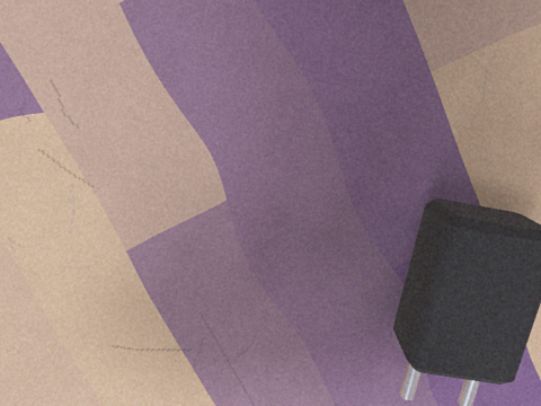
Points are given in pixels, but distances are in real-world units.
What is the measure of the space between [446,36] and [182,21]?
0.243ft

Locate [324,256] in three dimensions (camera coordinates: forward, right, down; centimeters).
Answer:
(14.4, 1.7, 1.7)

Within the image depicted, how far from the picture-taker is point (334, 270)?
145 millimetres

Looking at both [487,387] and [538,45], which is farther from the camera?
[487,387]

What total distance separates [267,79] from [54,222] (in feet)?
0.254

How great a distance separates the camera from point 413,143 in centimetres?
13.4

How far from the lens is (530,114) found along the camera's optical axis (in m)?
0.131

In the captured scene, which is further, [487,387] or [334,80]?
[487,387]

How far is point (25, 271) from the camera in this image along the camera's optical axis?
148mm

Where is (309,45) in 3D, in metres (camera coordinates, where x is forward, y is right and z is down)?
(0.129, 0.011, -0.044)

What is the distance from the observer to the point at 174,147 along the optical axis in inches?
5.39

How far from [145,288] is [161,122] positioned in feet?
0.172

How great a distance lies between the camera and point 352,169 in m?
0.137

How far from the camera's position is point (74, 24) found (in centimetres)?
13.0

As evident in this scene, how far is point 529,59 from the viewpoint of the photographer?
0.127 meters

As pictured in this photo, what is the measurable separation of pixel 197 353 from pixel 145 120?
3.01 inches

